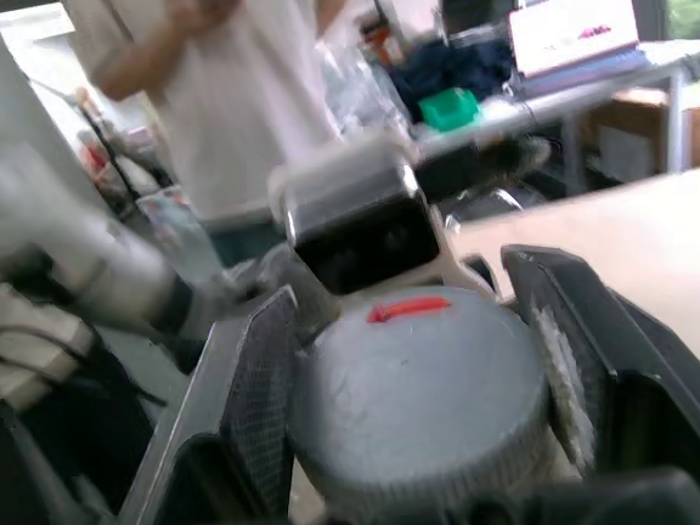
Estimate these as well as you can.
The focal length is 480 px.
point-to-point distance the person at column 218, row 91–the ribbed grey lid at column 419, row 384 (cm) = 101.2
sensor-to-person at column 218, row 91 distance (cm) = 98.2
the ribbed grey lid at column 419, row 384 camera range (cm) = 8.5
pixel column 39, row 179 depth value (cm) = 26.4
